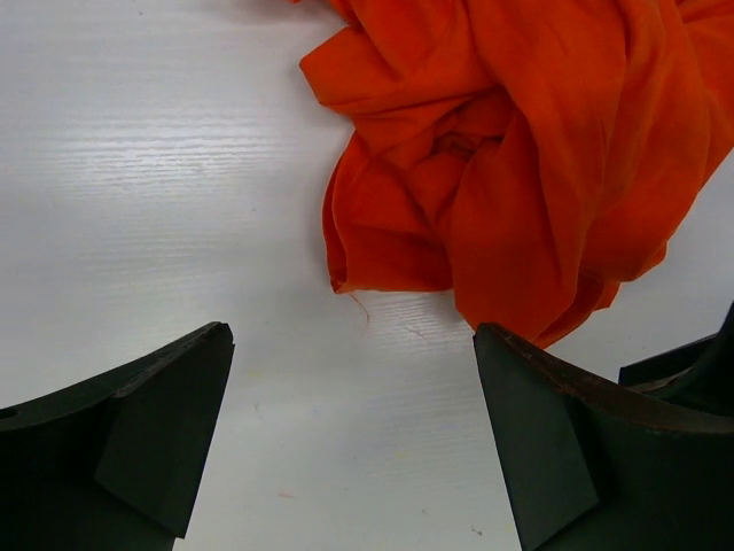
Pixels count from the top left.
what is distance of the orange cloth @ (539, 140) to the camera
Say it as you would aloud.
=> One hundred seventy-two millimetres
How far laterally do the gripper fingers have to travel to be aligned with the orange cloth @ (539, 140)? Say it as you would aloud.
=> Right: seventy-two millimetres
